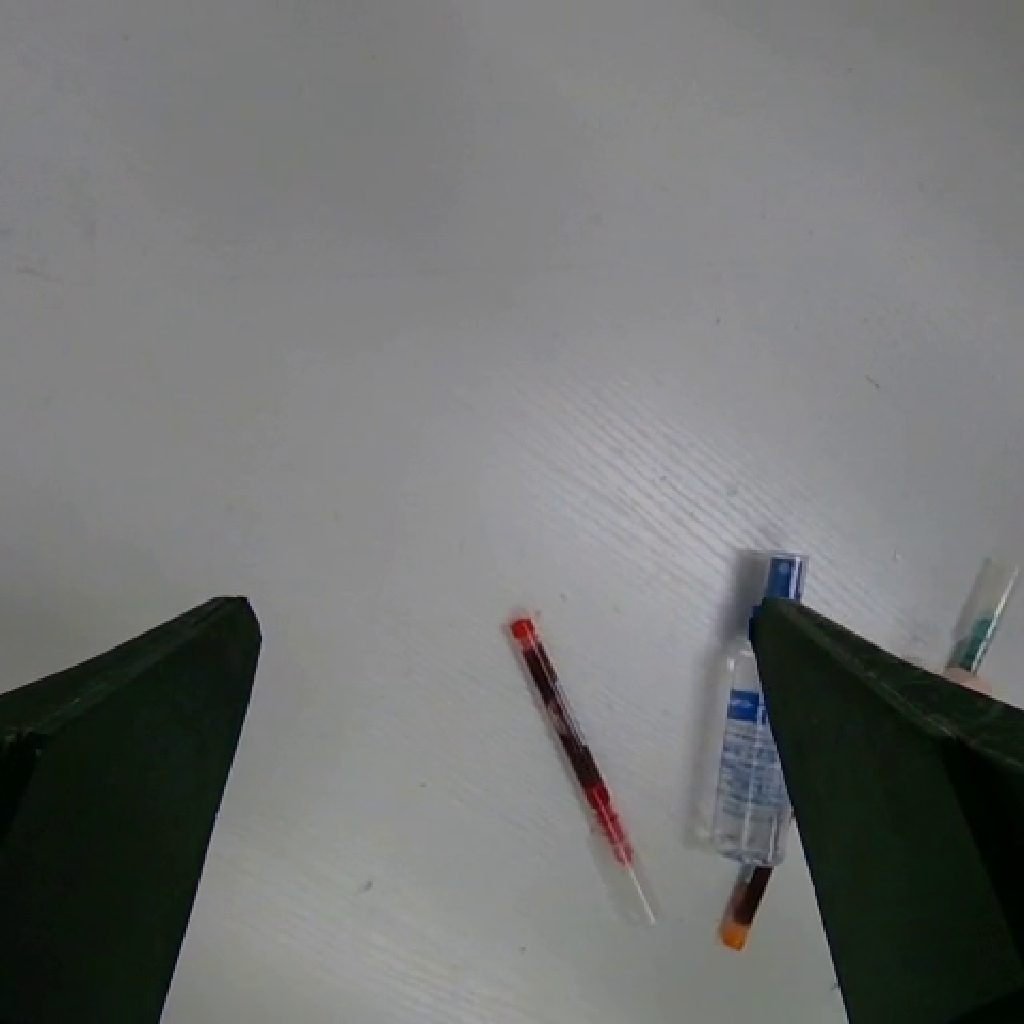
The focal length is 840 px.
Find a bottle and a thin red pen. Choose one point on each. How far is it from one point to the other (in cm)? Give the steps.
Bottle: pixel (752, 816), depth ≈ 34.7 cm
Thin red pen: pixel (619, 865), depth ≈ 35.7 cm
Gap across the image ≈ 6.0 cm
Depth gap = 35.7 - 34.7 = 1.0 cm
Distance = √(gap across the image² + depth gap²) = √(6.0² + 1.0²) = 6.1 cm
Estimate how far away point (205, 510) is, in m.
0.319
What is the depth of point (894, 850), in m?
0.094
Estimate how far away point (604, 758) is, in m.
0.356
